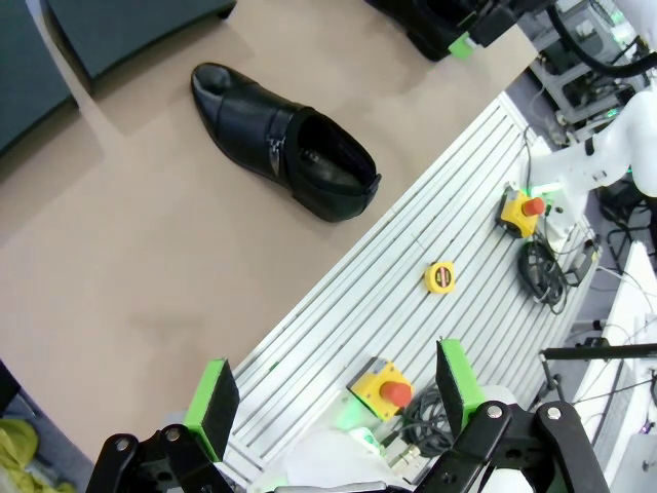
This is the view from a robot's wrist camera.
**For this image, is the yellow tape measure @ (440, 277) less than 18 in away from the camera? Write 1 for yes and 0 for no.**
0

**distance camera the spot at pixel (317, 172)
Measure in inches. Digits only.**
17.1

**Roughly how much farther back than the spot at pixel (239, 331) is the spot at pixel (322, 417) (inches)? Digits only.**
6.2

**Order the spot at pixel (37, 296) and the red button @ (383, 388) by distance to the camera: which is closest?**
spot at pixel (37, 296)

